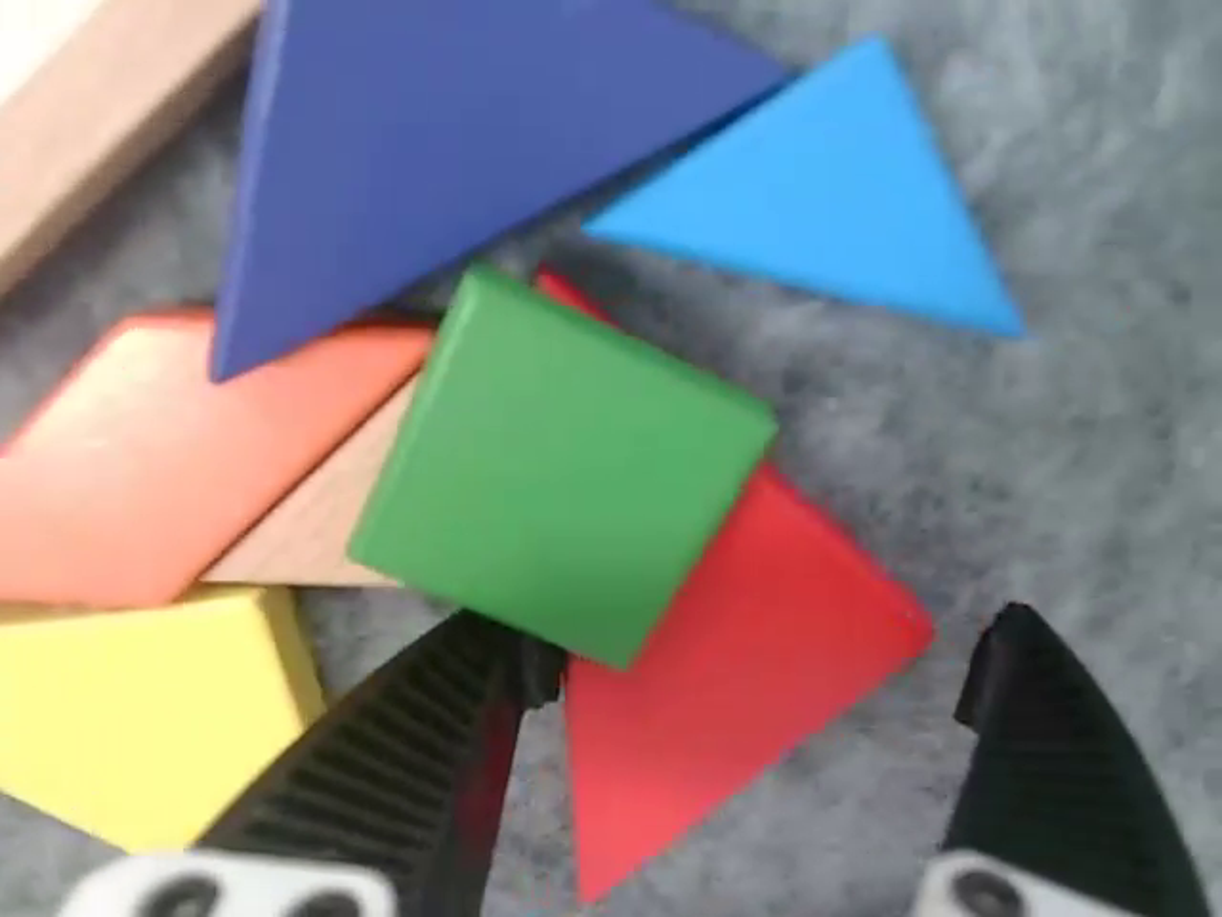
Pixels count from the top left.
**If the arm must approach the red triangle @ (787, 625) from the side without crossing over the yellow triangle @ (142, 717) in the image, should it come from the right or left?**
right

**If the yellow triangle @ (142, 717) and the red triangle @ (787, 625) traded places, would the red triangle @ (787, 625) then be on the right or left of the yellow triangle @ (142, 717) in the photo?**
left

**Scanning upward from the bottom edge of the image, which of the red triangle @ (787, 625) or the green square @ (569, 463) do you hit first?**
the red triangle

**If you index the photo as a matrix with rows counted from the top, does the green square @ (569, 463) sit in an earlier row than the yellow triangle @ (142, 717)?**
yes

